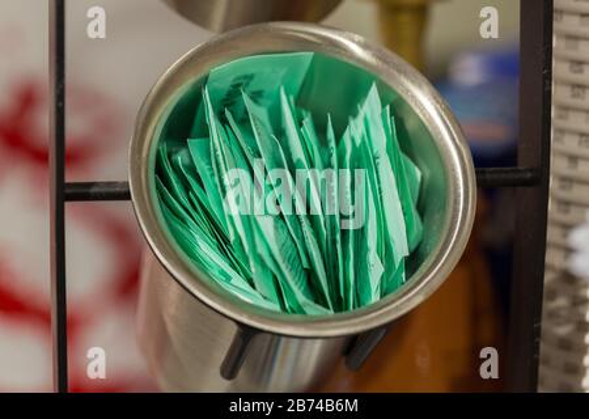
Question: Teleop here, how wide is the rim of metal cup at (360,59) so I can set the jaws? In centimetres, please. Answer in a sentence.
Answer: Edge to edge, the rim of metal cup at (360,59) spans 11.7 cm.

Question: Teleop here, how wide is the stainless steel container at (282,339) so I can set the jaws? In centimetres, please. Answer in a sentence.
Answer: Edge to edge, the stainless steel container at (282,339) spans 11.1 cm.

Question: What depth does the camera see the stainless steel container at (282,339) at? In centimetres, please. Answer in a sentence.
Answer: In this image, the depth of the stainless steel container at (282,339) is roughly 53.9 cm.

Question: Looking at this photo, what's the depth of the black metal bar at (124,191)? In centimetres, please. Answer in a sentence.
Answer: The distance between the lens and the black metal bar at (124,191) is 57.5 cm.

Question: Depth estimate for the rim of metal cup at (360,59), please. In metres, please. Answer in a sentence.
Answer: Looking through the camera, the rim of metal cup at (360,59) is about 0.542 m away.

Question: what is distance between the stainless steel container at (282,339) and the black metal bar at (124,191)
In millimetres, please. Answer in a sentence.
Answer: The real-world distance between the stainless steel container at (282,339) and the black metal bar at (124,191) is approximately 84 mm.

